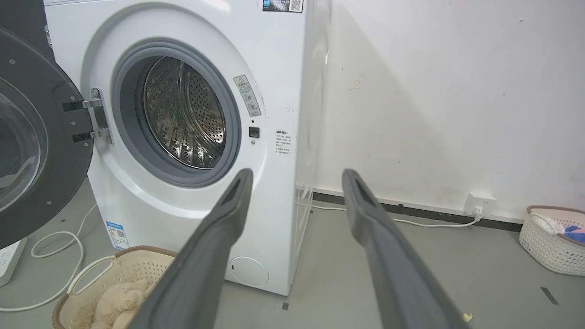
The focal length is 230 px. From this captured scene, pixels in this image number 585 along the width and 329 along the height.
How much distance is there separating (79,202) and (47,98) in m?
0.792

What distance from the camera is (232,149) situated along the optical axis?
0.491 meters

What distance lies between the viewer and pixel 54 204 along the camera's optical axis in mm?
493

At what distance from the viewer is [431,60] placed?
767mm

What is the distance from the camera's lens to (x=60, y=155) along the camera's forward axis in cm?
48.2

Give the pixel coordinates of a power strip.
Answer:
(11,256)

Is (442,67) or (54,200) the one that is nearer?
(54,200)

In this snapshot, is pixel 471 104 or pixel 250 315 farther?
pixel 471 104

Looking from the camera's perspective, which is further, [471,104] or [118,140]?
[471,104]

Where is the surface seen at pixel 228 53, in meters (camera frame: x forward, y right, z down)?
(0.413, -0.116, -0.201)

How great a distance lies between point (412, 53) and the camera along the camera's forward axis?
77.4 cm

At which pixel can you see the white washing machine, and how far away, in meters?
(283,105), 0.408 meters

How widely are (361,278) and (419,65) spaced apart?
2.464ft

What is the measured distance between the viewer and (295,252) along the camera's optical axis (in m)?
0.586

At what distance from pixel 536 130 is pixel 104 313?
1391 millimetres

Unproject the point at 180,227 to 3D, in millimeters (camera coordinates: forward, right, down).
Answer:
(599, -297, 176)

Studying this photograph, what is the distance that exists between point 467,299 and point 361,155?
1.908ft

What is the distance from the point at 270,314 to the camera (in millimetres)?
592

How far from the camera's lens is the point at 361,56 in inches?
32.12
